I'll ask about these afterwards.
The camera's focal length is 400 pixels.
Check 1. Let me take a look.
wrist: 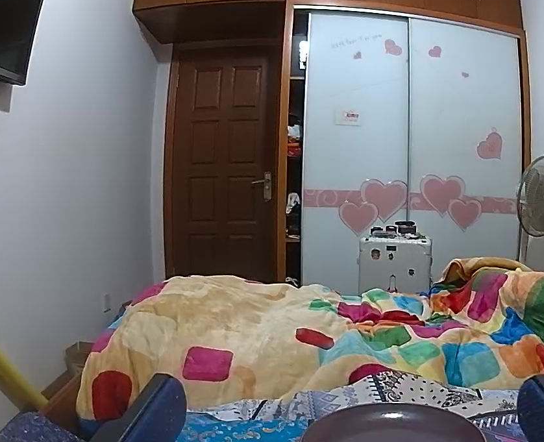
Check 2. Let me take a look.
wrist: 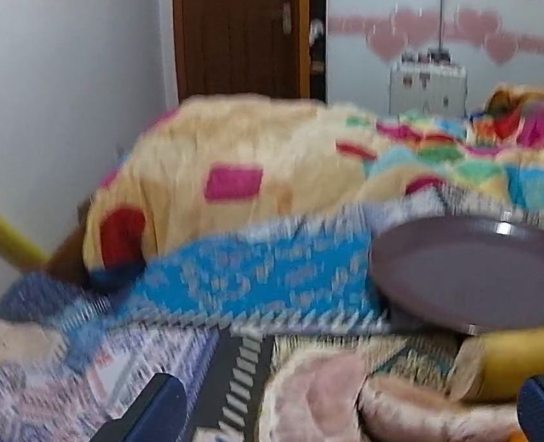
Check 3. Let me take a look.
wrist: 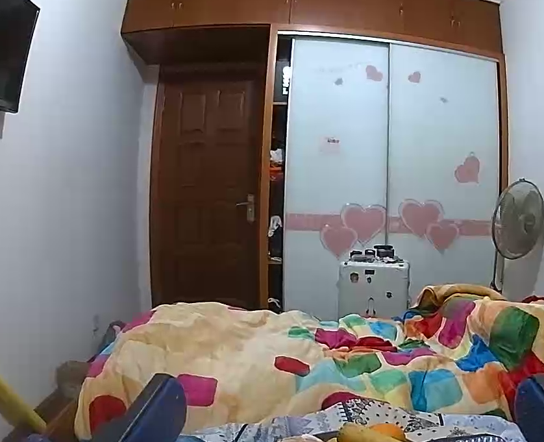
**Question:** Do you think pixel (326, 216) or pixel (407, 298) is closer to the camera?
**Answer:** pixel (407, 298)

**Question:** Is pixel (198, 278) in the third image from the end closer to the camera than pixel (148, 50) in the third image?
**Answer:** yes

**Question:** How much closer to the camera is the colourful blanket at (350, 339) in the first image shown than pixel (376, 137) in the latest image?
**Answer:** 157 cm

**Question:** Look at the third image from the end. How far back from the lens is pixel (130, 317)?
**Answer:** 85 cm

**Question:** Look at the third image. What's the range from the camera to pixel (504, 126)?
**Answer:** 224 cm

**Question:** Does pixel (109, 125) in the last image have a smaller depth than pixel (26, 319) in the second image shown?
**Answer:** no

